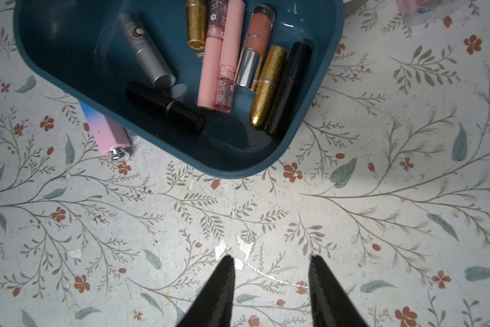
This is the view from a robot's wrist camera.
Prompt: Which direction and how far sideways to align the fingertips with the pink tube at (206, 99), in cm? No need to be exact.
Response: Left 7 cm

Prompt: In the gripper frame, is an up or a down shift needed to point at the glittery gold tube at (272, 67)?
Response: Up

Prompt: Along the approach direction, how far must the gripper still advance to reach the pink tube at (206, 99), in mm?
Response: 136 mm

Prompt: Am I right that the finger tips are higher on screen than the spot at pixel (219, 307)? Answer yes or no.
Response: Yes

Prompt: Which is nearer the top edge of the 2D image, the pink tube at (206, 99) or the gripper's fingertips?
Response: The pink tube at (206, 99)

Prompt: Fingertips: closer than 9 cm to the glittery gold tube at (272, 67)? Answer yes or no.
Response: No

